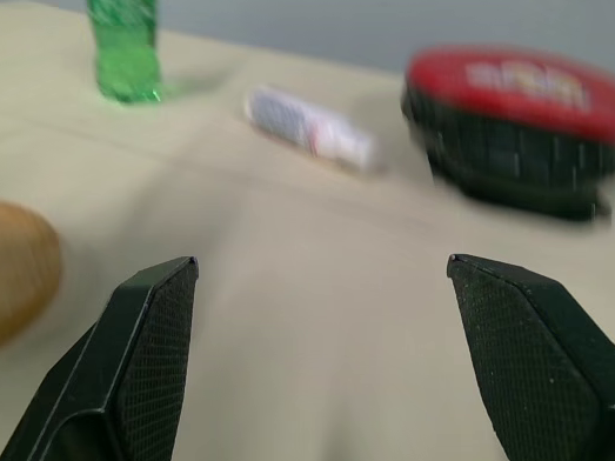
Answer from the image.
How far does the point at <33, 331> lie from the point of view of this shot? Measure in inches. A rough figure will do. 8 in
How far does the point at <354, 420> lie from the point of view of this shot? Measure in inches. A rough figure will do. 7 in
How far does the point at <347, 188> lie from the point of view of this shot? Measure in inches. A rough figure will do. 14 in
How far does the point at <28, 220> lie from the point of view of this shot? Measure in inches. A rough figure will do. 10 in
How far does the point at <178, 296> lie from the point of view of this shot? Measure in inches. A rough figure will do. 3 in
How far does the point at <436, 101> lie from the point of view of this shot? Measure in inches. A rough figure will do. 14 in
